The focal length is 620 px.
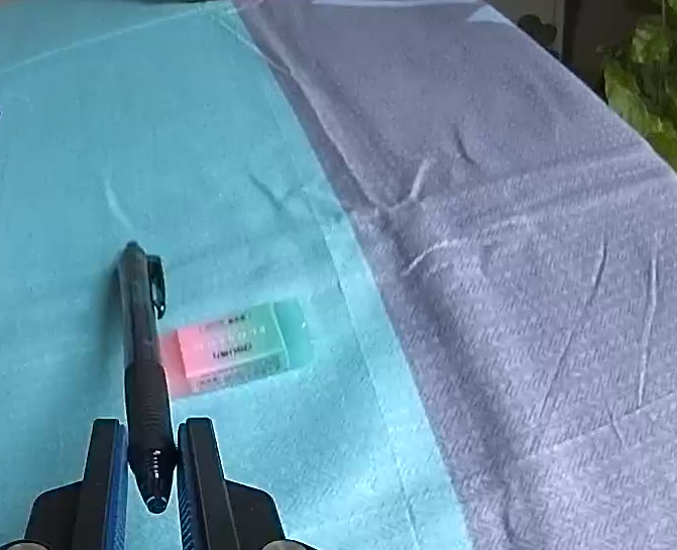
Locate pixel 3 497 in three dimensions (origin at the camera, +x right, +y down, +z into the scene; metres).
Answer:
(-0.095, 0.067, 0.155)

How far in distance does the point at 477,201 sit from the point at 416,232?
0.097 feet

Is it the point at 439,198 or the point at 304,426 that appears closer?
the point at 304,426

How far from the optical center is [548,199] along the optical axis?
0.230 metres

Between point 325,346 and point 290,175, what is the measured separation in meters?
0.089

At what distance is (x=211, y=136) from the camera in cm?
27.9

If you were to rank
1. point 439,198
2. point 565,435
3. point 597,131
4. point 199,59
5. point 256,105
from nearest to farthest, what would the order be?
1. point 565,435
2. point 439,198
3. point 597,131
4. point 256,105
5. point 199,59

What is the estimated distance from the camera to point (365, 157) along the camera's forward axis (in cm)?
25.8

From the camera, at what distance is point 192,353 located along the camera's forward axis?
191 mm

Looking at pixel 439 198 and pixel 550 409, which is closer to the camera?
pixel 550 409

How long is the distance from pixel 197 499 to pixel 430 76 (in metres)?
0.259

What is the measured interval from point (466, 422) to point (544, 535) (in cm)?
4.0

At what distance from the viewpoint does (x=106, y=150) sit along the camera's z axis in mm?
279

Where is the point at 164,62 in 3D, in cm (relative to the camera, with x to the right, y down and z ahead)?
(-9.7, -12.6, 34.0)

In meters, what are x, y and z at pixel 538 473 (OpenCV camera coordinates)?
(0.056, 0.051, 0.156)

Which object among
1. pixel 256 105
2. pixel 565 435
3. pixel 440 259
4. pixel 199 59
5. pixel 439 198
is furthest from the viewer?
pixel 199 59

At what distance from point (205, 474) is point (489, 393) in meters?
0.101

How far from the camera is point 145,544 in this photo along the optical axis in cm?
14.7

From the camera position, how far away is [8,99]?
0.333m

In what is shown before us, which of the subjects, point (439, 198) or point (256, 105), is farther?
point (256, 105)

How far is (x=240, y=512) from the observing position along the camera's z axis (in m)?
0.091

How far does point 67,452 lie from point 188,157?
148 millimetres

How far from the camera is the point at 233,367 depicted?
18.8 cm
